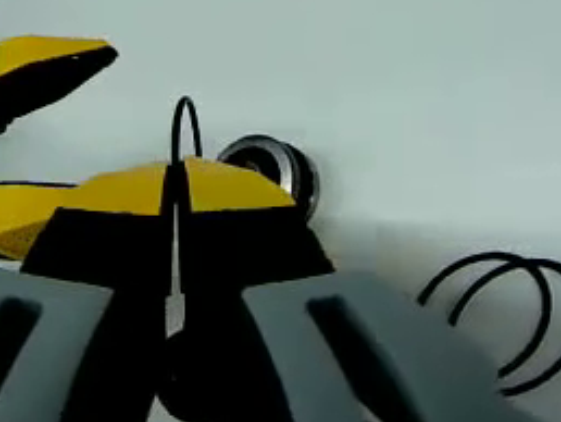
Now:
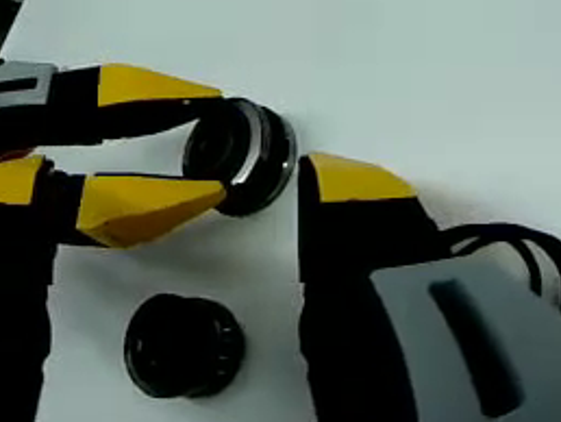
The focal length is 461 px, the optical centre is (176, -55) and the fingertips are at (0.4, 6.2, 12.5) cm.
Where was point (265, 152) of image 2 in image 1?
[296, 189]
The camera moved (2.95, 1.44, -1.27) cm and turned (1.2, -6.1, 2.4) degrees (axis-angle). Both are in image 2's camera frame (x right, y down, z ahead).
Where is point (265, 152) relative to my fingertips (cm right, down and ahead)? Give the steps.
Match in image 1: (296, 189)
Lens distortion: too large to triangulate
Depth ≈ 13.8 cm
Right of the camera ≈ 2.9 cm
Down from the camera ≈ 6.8 cm
Offset = (right, down, depth) − fingertips = (2.9, 6.8, 13.8) − (0.4, 6.2, 12.5) = (2.5, 0.6, 1.3) cm
Is that point where the fingertips would close? maybe
